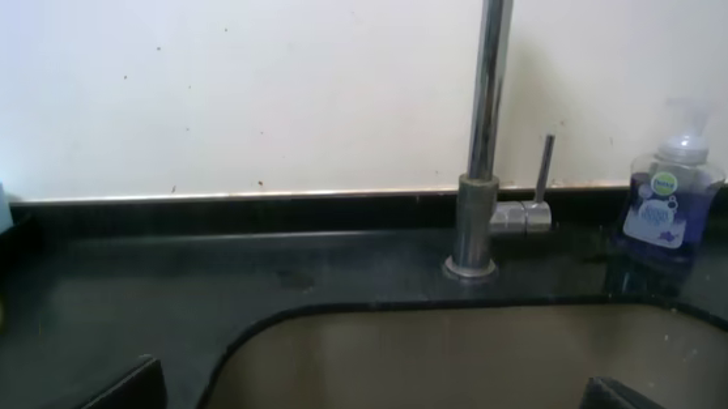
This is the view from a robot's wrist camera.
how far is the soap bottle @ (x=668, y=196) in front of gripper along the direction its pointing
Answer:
~31.3 cm
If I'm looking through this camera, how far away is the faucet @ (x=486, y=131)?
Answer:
~35.7 cm
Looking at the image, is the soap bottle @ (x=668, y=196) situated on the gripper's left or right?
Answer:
Right
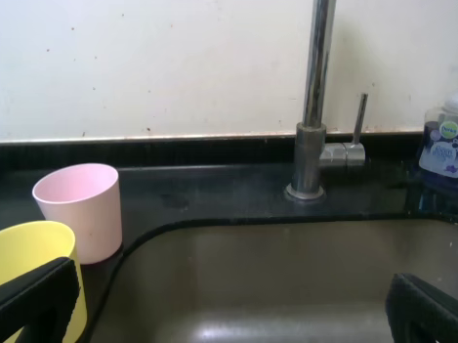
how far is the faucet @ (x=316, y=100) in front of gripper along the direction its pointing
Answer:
~29.0 cm
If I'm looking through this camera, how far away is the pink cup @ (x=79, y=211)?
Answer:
~28.8 cm
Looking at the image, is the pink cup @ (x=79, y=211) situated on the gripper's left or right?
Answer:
Left
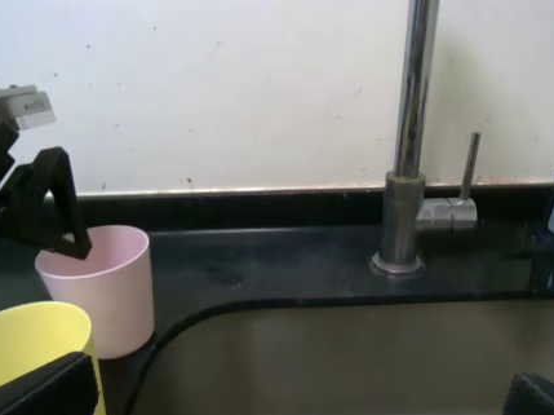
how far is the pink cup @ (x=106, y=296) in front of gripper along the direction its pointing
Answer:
~16.5 cm
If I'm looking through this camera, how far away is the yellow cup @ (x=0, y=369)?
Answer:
~24.3 cm
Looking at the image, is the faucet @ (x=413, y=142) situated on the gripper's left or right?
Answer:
Right
